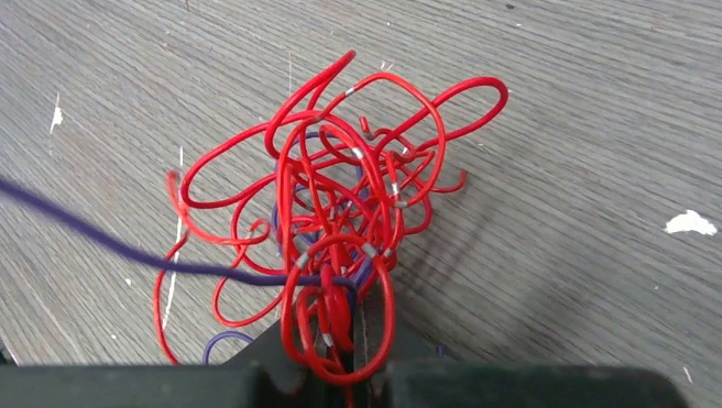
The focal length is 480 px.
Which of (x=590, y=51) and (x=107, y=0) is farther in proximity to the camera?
(x=107, y=0)

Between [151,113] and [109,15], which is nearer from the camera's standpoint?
[151,113]

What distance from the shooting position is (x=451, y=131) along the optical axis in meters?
0.156

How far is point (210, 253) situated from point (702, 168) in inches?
6.33

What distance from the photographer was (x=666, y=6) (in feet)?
0.462

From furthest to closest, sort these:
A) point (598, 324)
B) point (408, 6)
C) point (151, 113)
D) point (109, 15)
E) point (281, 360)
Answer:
point (109, 15) → point (151, 113) → point (408, 6) → point (598, 324) → point (281, 360)

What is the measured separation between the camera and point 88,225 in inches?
8.51

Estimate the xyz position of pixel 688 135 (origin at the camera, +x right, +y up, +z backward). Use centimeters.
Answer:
(8.7, 1.8, -12.9)

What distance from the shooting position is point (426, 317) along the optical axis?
5.62 inches

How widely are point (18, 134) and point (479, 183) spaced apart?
0.837 feet

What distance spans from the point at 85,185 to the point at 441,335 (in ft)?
0.605

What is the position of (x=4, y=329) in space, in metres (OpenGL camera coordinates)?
(-0.172, -0.060, -0.221)

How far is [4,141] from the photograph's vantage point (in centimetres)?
26.4

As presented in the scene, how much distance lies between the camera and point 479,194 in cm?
14.7

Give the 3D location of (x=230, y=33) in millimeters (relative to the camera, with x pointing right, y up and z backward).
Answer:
(-57, 75, -212)

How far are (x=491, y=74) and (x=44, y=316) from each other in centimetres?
21.7

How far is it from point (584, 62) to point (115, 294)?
0.197 metres

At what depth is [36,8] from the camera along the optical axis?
288 millimetres

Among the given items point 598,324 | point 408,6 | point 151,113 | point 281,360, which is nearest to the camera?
point 281,360

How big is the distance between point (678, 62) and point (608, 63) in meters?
0.018

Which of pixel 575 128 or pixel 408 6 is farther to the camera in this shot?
pixel 408 6

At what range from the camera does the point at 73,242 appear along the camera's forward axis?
8.56 inches

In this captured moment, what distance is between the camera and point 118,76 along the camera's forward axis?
23.7 centimetres
